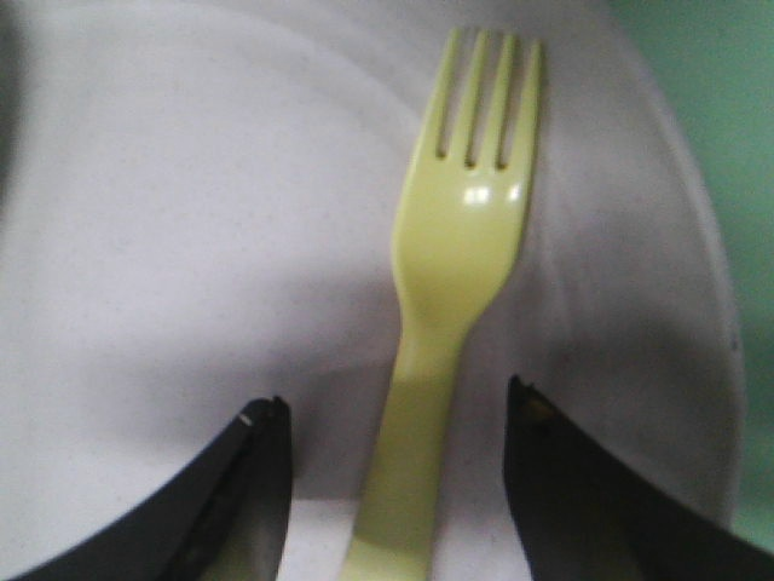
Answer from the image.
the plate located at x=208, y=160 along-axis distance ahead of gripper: 0.028 metres
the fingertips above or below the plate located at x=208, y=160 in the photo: Below
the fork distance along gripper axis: 0.016 metres
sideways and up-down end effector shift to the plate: Left by 0.040 metres, up by 0.050 metres
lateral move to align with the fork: Right by 0.013 metres
